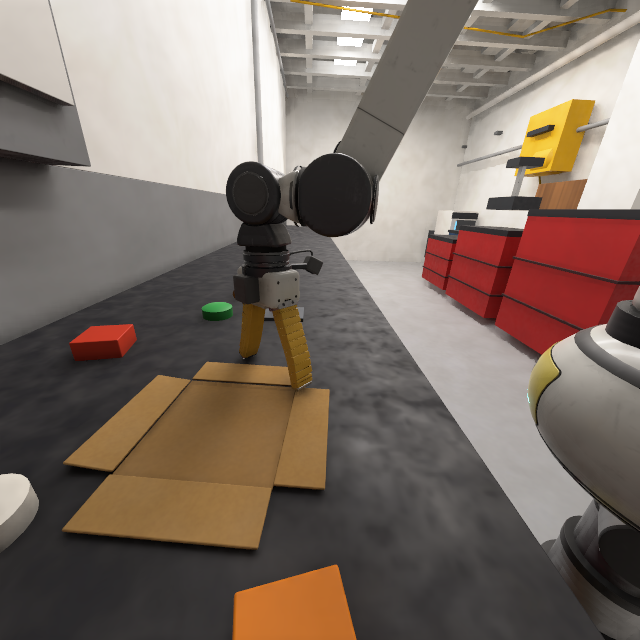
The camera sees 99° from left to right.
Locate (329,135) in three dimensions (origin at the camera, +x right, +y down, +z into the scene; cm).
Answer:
(20.6, -400.1, 585.1)

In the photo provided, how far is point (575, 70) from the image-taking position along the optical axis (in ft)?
11.589

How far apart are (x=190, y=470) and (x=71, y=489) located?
0.104 metres

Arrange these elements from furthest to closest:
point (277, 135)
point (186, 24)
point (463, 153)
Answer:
1. point (463, 153)
2. point (277, 135)
3. point (186, 24)

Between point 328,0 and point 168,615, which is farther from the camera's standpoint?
point 328,0

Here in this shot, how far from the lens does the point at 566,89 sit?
3.652 m

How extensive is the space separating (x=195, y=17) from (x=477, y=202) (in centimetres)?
580.3

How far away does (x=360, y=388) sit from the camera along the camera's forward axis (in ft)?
1.353

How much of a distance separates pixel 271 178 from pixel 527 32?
5.548 meters

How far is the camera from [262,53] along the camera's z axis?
3025 mm

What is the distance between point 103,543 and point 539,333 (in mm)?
2957

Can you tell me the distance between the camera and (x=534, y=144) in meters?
3.745

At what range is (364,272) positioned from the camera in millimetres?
5592

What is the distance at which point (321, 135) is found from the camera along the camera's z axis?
584.6cm

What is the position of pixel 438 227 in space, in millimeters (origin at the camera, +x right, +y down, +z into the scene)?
(2662, -2078, 6061)

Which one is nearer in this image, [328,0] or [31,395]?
[31,395]

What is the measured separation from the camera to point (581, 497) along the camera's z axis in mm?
1240

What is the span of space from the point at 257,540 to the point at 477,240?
3.746 metres

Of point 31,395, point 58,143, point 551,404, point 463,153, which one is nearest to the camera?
point 551,404

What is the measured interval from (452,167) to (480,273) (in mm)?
4358

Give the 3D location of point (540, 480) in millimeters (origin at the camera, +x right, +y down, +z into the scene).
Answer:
(1072, 781, 1312)

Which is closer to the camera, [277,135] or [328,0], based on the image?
[328,0]

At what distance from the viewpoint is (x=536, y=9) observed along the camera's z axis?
3.068m
